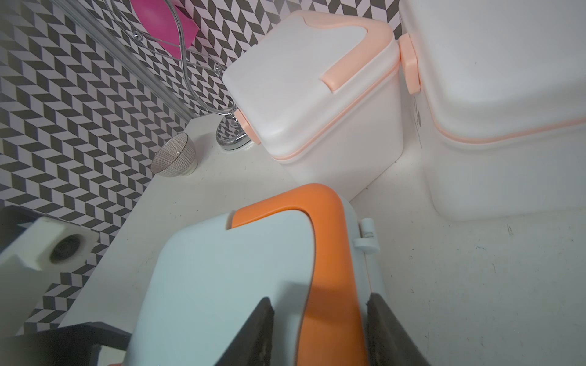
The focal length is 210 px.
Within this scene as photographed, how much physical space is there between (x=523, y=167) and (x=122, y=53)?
33.14 inches

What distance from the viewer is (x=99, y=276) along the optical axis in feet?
1.498

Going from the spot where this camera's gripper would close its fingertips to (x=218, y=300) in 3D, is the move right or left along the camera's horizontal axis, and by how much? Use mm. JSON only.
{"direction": "left", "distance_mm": 48}

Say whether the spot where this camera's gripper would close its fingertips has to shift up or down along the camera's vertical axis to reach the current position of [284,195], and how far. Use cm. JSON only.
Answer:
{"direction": "up", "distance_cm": 4.8}

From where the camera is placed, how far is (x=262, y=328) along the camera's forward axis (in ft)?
0.253

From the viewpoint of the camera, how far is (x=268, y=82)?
0.660ft

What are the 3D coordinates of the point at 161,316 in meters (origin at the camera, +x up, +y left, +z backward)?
(-0.075, 0.093, -0.130)

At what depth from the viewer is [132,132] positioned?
1.936ft

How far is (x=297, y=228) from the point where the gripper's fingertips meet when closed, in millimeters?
34

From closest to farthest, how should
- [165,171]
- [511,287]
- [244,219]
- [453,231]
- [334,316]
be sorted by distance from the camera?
[334,316] → [244,219] → [511,287] → [453,231] → [165,171]

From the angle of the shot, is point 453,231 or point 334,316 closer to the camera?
point 334,316

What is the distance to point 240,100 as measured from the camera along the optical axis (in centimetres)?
21.3

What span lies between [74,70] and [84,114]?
0.307 ft

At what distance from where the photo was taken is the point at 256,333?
0.073 meters

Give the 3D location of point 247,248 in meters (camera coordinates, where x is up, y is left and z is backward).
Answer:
(-0.031, 0.034, -0.117)

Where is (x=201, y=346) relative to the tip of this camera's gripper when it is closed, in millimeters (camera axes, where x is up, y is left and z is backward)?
(-20, 52, -5)

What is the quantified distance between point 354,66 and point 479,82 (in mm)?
94

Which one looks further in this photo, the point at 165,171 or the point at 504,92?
the point at 165,171

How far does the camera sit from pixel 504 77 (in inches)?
4.12

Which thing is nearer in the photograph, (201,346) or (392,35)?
(201,346)

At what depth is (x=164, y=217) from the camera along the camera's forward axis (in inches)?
18.07

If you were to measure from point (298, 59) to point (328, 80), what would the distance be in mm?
52

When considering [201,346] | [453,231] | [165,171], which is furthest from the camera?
[165,171]

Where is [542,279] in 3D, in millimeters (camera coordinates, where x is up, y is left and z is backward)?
(-70, -199, -172)

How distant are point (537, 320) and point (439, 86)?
19.1cm

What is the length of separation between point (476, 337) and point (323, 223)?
7.20 inches

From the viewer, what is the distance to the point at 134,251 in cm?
44.6
